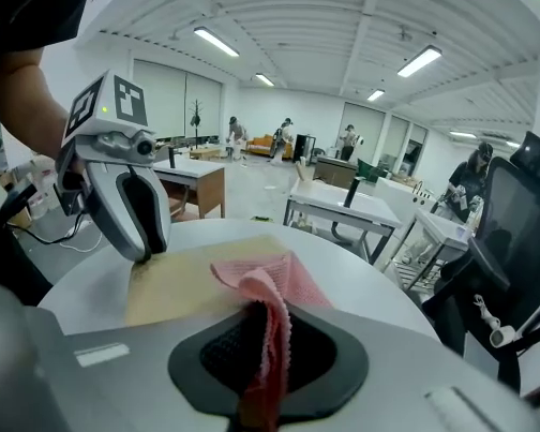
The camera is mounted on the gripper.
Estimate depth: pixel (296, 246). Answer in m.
about 0.26 m
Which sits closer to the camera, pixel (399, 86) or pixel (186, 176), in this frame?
pixel (186, 176)
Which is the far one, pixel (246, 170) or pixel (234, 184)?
pixel (246, 170)
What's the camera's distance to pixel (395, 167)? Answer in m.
about 5.09 m
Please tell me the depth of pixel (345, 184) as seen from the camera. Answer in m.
about 3.04 m
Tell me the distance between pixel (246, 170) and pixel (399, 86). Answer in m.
about 4.43 m
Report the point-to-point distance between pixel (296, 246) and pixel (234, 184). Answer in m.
about 3.03 m
